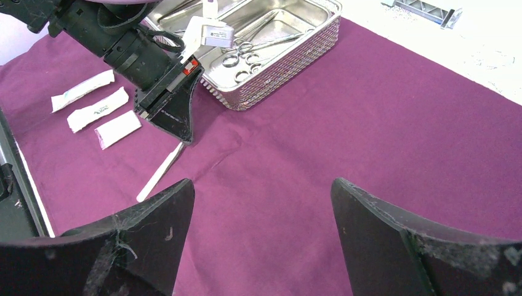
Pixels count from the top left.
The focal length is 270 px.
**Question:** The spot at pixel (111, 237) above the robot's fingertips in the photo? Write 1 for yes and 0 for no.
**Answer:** 0

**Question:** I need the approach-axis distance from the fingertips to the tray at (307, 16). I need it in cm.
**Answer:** 43.0 cm

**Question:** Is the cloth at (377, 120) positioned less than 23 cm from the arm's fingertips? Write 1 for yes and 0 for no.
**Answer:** 0

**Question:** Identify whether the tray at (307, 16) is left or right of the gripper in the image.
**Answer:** Right

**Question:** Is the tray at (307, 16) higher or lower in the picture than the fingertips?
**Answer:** Higher

